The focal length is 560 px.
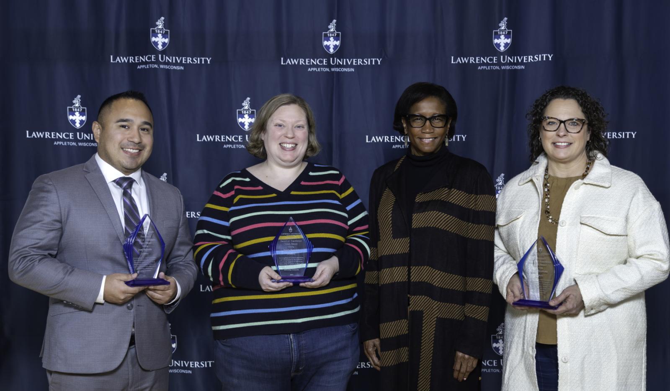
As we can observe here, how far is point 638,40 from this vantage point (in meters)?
3.33

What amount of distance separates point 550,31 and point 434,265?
1966 millimetres

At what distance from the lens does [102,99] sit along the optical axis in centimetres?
345

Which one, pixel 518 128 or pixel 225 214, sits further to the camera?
pixel 518 128

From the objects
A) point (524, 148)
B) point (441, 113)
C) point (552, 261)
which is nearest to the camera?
point (552, 261)

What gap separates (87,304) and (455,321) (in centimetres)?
136

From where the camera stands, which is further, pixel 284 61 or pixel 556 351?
pixel 284 61

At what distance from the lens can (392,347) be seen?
7.30 feet

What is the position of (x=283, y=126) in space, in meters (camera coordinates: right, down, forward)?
(-0.21, -0.28, 2.26)

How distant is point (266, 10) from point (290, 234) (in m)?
1.94

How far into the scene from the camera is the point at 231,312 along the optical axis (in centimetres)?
207

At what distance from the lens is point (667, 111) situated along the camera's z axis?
328 centimetres

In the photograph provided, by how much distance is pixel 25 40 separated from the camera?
135 inches

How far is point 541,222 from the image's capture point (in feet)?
7.02

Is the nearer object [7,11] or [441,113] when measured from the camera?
[441,113]

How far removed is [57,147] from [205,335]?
4.83 ft

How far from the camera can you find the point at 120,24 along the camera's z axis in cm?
343

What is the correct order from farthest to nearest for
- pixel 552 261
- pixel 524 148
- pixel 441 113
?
pixel 524 148 → pixel 441 113 → pixel 552 261

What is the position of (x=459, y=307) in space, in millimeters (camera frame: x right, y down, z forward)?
(486, 438, 2178)

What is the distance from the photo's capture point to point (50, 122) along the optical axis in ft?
11.2

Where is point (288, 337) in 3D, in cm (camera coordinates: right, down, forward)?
(-17, 52, 205)

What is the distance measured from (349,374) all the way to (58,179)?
51.8 inches

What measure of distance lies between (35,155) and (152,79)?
0.85 m
